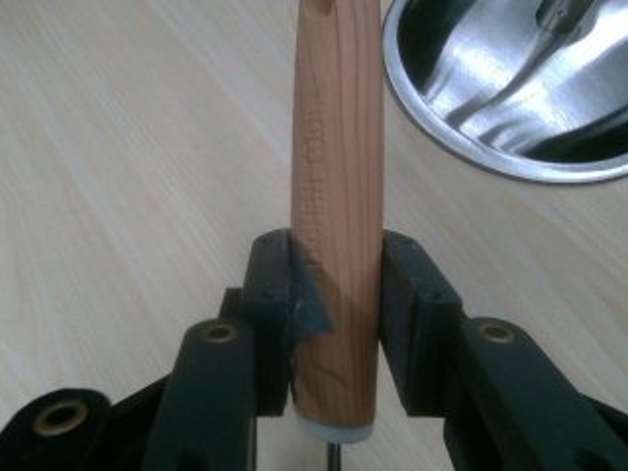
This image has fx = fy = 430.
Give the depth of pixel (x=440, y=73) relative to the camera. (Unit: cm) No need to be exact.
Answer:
20 centimetres.
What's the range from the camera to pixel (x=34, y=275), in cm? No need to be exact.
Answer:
17 centimetres.
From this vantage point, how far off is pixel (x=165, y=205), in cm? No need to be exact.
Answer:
18 centimetres.
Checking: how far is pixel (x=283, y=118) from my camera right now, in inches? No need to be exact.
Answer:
8 inches.
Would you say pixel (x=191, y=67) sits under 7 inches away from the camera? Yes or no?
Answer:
No.
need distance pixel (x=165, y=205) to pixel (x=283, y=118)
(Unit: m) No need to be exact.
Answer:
0.07 metres.
